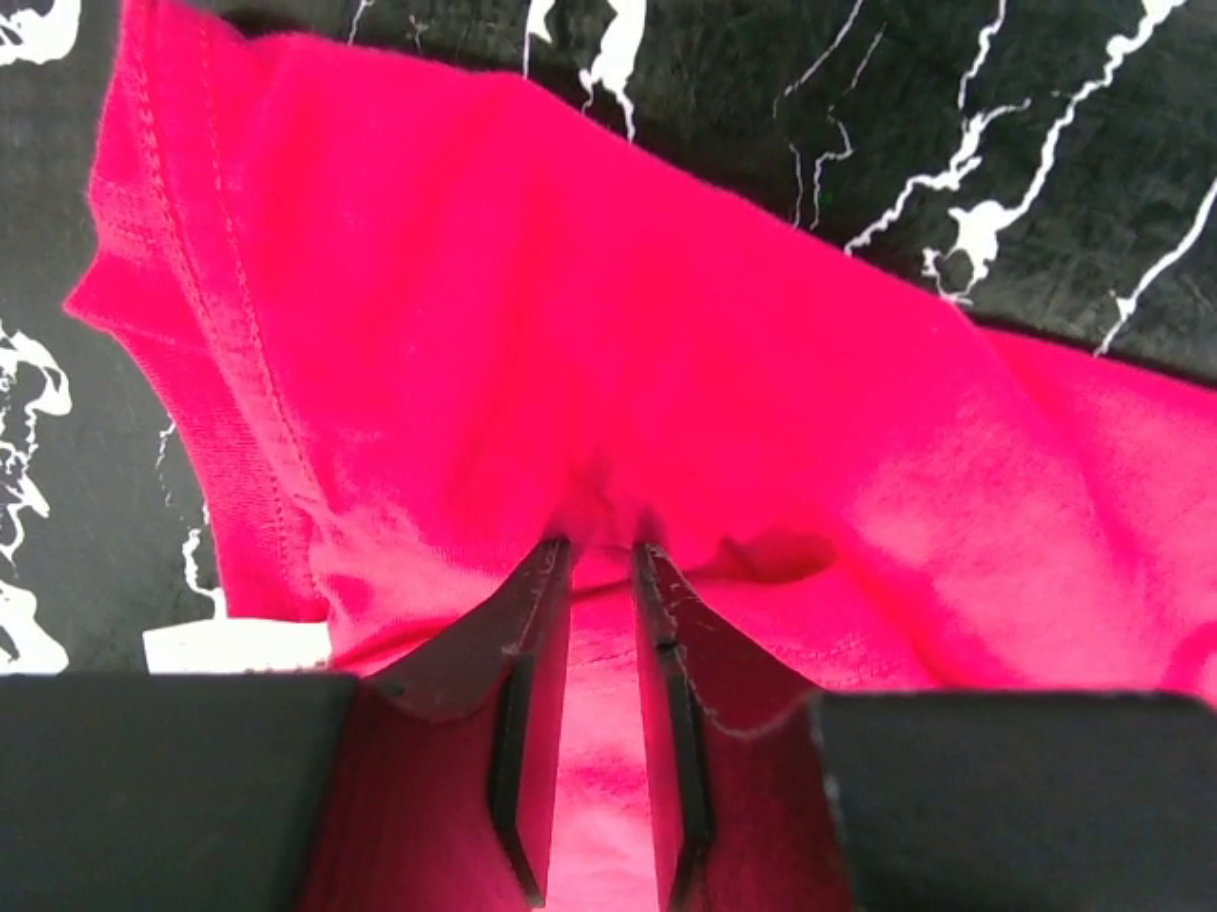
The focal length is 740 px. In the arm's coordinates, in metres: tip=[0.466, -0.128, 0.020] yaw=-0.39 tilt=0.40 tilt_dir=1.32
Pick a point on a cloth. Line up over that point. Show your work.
Cloth: at (442, 331)
Where the gripper would land: (601, 558)
Offset right in the picture ≈ -0.026 m
Offset up in the picture ≈ 0.049 m
Picture right, in the arm's axes = (cos(yaw), sin(yaw)) = (cos(-0.39), sin(-0.39)) = (0.925, -0.380)
Picture up, in the arm's axes = (-sin(yaw), cos(yaw)) = (0.380, 0.925)
Move = offset right × picture right + offset up × picture up = -0.026 × (0.925, -0.380) + 0.049 × (0.380, 0.925) = (-0.005, 0.055) m
Target = tip + move = (0.466, -0.128) + (-0.005, 0.055) = (0.461, -0.073) m
Length of the move = √((-0.005)² + 0.055²) = 0.055 m
Lined up before moving (within 0.02 m)? 0.055 ≥ 0.02, so no
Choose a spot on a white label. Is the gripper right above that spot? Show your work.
White label: at (234, 645)
Where the gripper would land: (601, 558)
Offset right in the picture ≈ -0.077 m
Offset up in the picture ≈ -0.020 m
Picture right, in the arm's axes = (cos(yaw), sin(yaw)) = (cos(-0.39), sin(-0.39)) = (0.925, -0.380)
Picture up, in the arm's axes = (-sin(yaw), cos(yaw)) = (0.380, 0.925)
Move = offset right × picture right + offset up × picture up = -0.077 × (0.925, -0.380) + (-0.020) × (0.380, 0.925) = (-0.079, 0.011) m
Target = tip + move = (0.466, -0.128) + (-0.079, 0.011) = (0.387, -0.117) m
Length of the move = √((-0.079)² + 0.011²) = 0.080 m
Lined up (within 0.02 m)? 0.080 ≥ 0.02, so no
